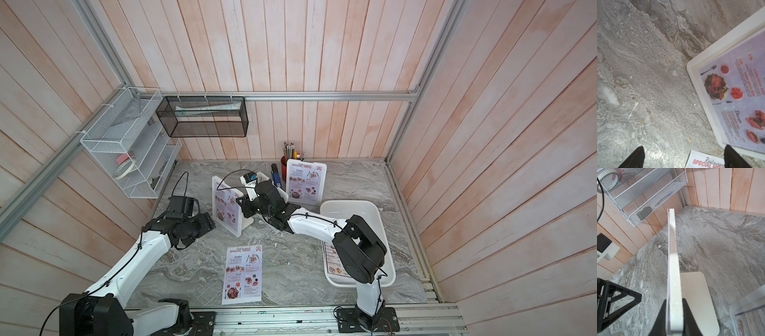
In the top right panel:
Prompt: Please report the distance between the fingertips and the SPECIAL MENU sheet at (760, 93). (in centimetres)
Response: From the fingertips, the distance to the SPECIAL MENU sheet at (760, 93) comes to 11.0 centimetres.

